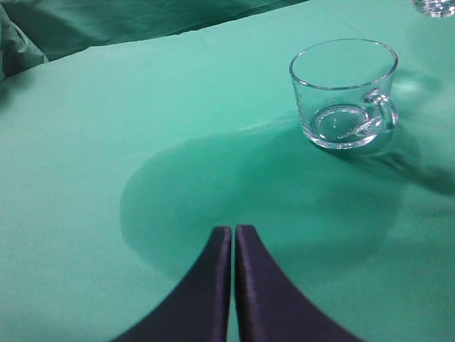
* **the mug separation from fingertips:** 213 mm.
